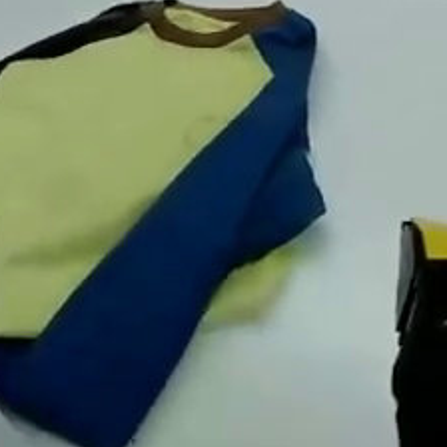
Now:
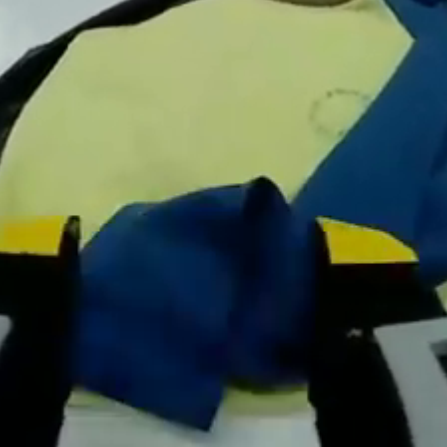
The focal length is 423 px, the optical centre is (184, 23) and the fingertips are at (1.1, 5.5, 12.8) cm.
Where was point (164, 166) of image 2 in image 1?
[70, 177]
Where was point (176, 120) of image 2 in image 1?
[82, 138]
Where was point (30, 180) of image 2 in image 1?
out of view
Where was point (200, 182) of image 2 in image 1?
[96, 190]
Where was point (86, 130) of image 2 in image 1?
[13, 145]
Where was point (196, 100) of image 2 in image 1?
[98, 122]
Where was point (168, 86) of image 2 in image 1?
[77, 111]
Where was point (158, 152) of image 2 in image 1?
[66, 166]
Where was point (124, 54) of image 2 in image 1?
[45, 84]
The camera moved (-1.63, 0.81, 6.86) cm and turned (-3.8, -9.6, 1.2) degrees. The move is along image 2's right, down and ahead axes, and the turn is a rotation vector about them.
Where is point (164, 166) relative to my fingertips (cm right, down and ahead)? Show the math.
Same point in image 1: (70, 177)
Lens distortion: too large to triangulate
Depth ≈ 18.9 cm
Right of the camera ≈ -0.9 cm
Down from the camera ≈ 6.6 cm
From the fingertips = (right, down, depth) − fingertips = (-0.9, 6.6, 18.9) − (1.1, 5.5, 12.8) = (-2.0, 1.1, 6.1) cm
Would closing now pinch that exact spot? no
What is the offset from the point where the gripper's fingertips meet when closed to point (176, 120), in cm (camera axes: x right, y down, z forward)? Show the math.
Same point in image 1: (82, 138)
Lens distortion: too large to triangulate
Depth ≈ 21.3 cm
Right of the camera = (x − centre x) × depth ÷ focal length = (176 − 184) × 21.3 ÷ 423 = -0.4 cm
Down from the camera = (y − centre y) × depth ÷ focal length = (120 − 23) × 21.3 ÷ 423 = 4.9 cm
From the fingertips = (right, down, depth) − fingertips = (-0.4, 4.9, 21.3) − (1.1, 5.5, 12.8) = (-1.5, -0.6, 8.5) cm
Would closing now pinch that exact spot? no
